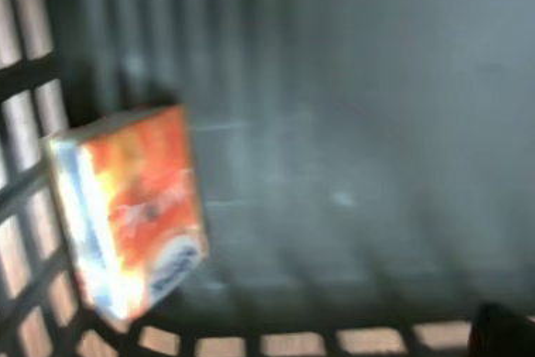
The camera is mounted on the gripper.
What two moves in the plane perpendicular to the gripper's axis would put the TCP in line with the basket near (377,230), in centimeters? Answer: The gripper should go 7.5 centimeters to the right and 5.0 centimeters down.
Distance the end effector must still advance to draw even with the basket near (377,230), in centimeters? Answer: Roughly 11.0 centimeters ahead of the tips.
